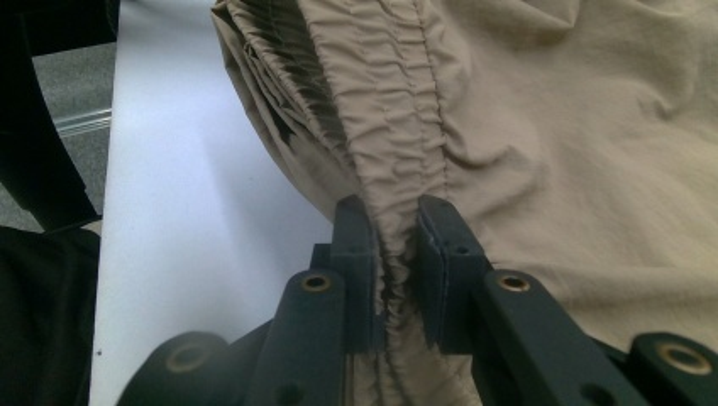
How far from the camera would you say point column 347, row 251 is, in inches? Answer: 3.0
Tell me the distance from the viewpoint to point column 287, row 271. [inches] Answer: 6.1
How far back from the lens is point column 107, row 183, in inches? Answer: 7.1
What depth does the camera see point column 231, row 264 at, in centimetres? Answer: 15.7
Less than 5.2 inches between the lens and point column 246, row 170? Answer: No
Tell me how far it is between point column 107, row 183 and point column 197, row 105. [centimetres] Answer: 6.4
